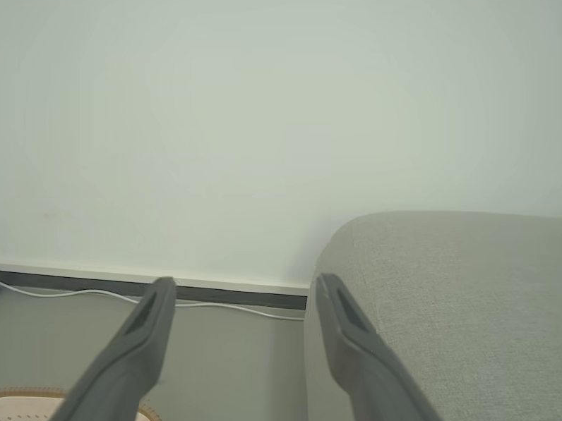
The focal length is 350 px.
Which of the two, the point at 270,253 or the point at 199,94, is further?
the point at 270,253

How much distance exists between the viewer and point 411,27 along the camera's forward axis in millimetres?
565

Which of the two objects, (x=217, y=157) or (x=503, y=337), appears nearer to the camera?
(x=503, y=337)

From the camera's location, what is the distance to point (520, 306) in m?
0.336

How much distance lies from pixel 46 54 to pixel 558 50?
80.1 centimetres

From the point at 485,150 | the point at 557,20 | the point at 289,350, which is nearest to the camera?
the point at 557,20

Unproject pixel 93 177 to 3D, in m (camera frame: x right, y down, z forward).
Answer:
(-0.381, -0.070, 0.680)

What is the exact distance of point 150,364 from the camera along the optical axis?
7.8cm

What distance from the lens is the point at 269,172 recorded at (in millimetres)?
679

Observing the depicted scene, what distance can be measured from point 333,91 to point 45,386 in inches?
28.92

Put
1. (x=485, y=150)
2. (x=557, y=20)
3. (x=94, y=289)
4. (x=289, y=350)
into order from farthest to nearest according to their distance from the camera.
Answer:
1. (x=94, y=289)
2. (x=289, y=350)
3. (x=485, y=150)
4. (x=557, y=20)

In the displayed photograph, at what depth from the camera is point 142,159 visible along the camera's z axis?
66.3cm

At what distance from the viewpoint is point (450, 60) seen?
1.926ft

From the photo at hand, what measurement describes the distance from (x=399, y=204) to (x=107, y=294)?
0.699 metres

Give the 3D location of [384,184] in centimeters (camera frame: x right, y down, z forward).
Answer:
(19.0, -4.7, 69.2)

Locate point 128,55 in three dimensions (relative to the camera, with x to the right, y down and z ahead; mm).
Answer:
(-251, -255, 577)

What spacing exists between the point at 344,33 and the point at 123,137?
0.415 meters

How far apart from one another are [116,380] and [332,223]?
68.1cm

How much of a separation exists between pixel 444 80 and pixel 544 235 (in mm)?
280

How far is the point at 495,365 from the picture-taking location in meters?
0.278

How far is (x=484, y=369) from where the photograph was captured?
276 millimetres

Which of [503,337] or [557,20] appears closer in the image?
[503,337]

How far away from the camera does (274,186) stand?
692 millimetres
